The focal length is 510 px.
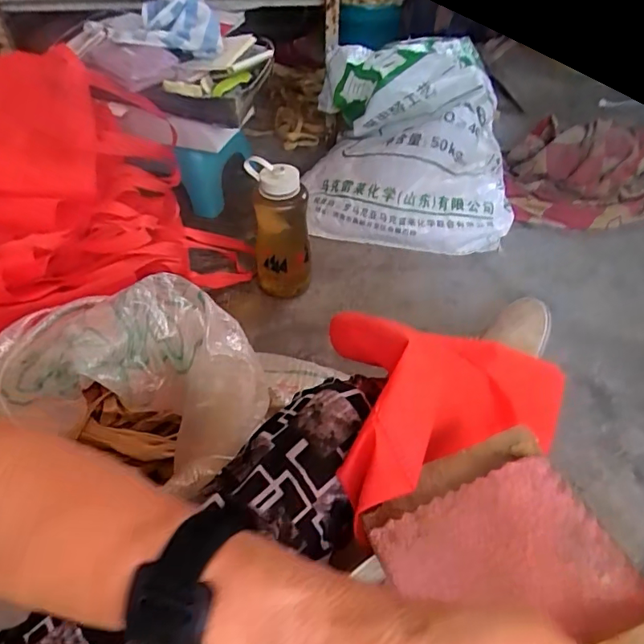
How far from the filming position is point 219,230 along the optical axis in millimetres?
1076

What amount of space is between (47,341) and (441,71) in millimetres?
959

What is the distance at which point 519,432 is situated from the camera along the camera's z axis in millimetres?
409

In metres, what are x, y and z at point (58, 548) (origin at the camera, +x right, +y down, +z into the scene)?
(-0.116, 0.100, 0.225)

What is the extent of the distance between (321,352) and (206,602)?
71.8cm

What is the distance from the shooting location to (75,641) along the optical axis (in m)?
0.34

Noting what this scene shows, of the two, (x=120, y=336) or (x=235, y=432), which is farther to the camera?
(x=235, y=432)

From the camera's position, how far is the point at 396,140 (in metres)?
1.13

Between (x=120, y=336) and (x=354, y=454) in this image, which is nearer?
(x=354, y=454)

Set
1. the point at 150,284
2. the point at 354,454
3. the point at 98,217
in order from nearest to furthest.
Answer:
1. the point at 354,454
2. the point at 150,284
3. the point at 98,217

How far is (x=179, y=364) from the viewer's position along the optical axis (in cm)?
50.2

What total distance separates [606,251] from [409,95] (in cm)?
53.5

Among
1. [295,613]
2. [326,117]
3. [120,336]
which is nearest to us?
[295,613]

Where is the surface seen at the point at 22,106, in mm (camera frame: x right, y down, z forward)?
(-541, -390, 928)

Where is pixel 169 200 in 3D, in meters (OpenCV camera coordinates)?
(-0.289, -0.231, 0.974)

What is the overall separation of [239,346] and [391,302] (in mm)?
503

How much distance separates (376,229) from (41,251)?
2.072ft

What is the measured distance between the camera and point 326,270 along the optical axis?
1072 mm

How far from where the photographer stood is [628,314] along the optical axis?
0.98 m

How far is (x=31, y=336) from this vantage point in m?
0.48

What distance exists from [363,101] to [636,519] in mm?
1003

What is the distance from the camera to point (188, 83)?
91.5 centimetres
